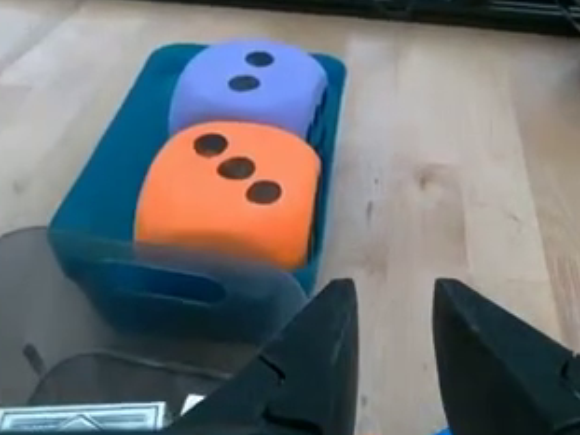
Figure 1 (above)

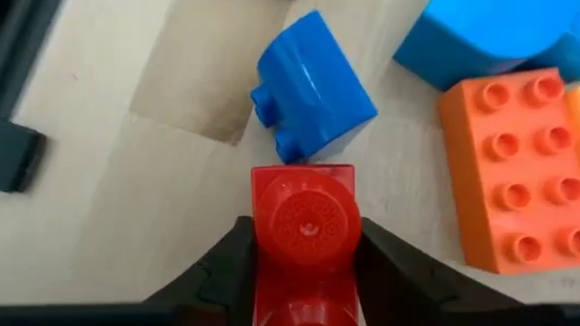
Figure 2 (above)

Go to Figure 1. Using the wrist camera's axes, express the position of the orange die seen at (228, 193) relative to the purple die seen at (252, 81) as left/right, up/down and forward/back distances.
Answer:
left: 2 millimetres, down: 63 millimetres, back: 67 millimetres
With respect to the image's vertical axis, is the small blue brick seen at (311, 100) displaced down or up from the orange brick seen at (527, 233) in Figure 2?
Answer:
up
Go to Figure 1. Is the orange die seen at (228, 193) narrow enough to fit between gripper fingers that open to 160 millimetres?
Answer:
yes
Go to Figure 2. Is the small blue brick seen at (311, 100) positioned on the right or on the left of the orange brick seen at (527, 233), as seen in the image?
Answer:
left
